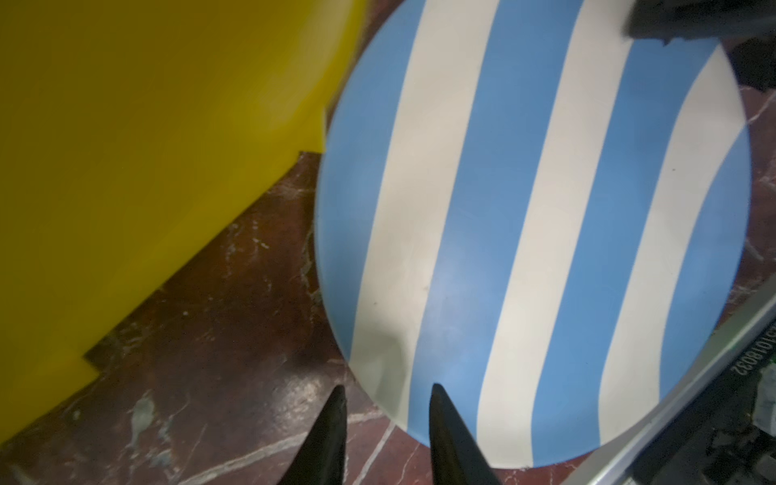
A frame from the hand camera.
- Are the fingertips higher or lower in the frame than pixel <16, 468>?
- higher
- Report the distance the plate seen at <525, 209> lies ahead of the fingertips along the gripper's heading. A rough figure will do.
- 5 cm
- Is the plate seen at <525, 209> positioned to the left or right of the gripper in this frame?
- right
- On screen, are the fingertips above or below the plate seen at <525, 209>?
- below
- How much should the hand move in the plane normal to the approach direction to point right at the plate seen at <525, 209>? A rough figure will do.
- 6 cm right, 5 cm up
